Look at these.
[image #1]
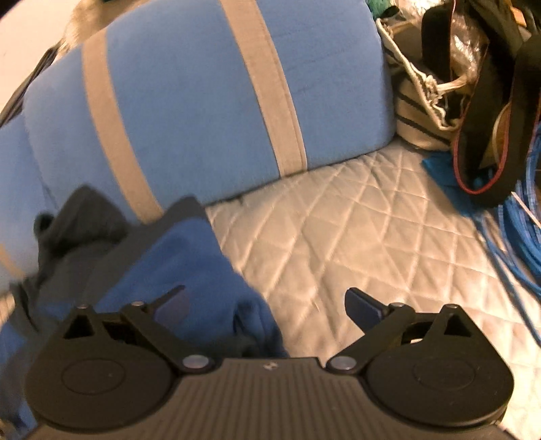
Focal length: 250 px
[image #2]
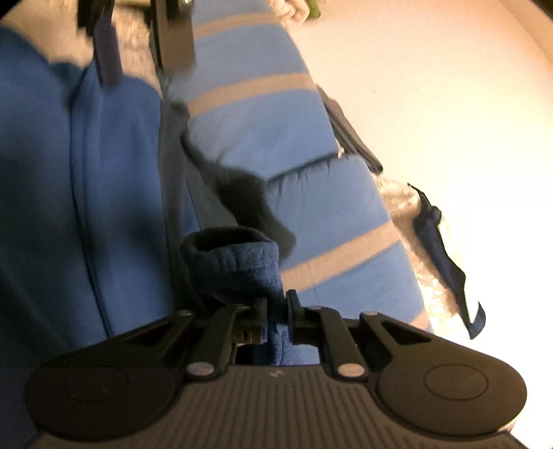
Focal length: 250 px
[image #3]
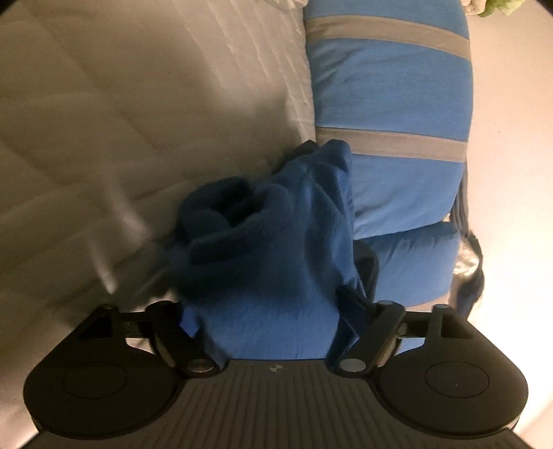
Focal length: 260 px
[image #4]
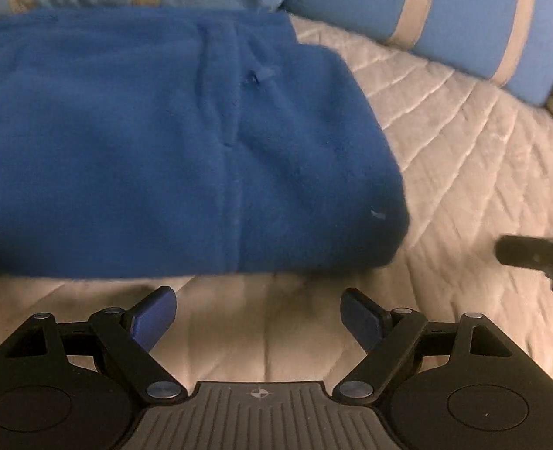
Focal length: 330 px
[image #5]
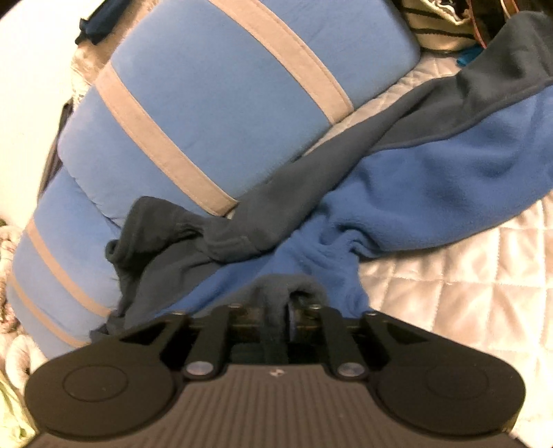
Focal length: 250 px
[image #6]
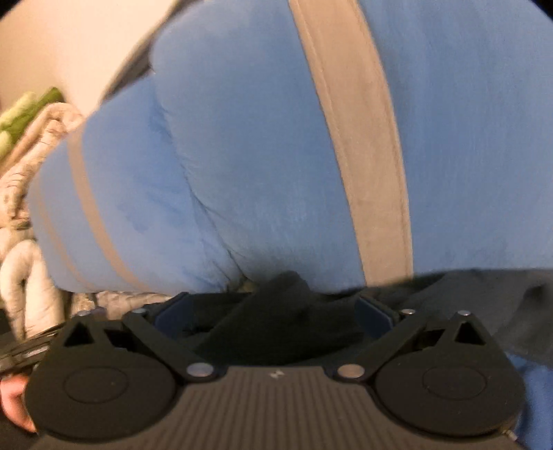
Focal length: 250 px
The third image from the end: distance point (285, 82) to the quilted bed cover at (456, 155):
9.5 inches
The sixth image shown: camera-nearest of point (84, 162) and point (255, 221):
point (255, 221)
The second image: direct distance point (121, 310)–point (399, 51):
44.5 inches
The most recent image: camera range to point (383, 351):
2.5 inches
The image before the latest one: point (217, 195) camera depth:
14.1 inches
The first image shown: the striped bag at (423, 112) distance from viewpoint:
11.6 inches
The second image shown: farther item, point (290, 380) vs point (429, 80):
point (429, 80)
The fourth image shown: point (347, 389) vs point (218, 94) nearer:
point (347, 389)
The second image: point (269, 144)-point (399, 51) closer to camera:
point (269, 144)
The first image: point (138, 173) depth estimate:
12.2 inches
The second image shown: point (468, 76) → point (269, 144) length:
37.4 inches
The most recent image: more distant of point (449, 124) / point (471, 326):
point (449, 124)
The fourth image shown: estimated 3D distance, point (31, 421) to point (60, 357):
0.9 inches
